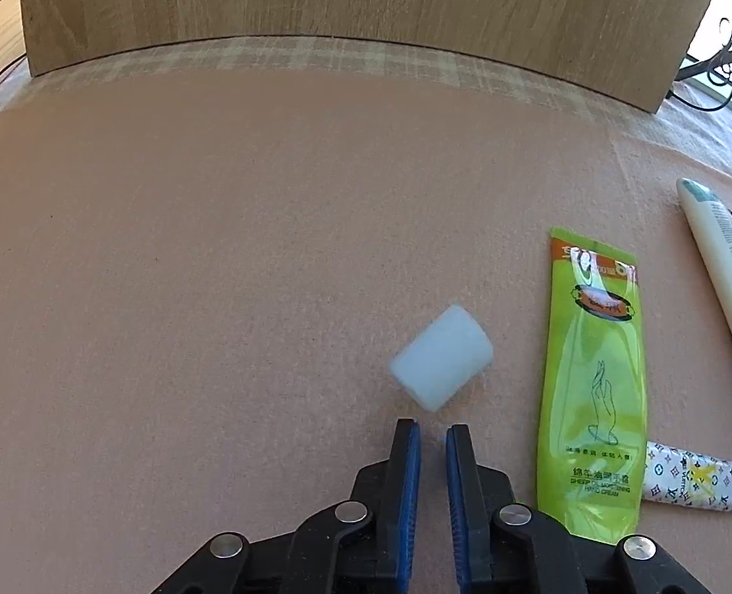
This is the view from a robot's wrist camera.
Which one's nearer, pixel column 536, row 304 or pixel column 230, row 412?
pixel column 230, row 412
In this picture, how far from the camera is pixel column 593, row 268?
approximately 0.153 meters
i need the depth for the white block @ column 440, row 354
approximately 0.122 meters
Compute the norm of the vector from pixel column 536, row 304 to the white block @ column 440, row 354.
approximately 0.056 meters
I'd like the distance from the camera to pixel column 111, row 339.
approximately 0.133 meters
